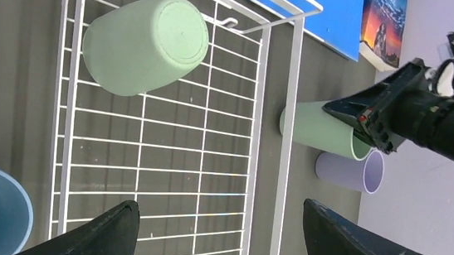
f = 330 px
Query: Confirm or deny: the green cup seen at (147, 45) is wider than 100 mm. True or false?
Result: false
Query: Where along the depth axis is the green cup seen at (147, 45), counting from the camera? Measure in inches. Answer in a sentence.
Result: From the lens, the green cup seen at (147, 45) is about 9.3 in away.
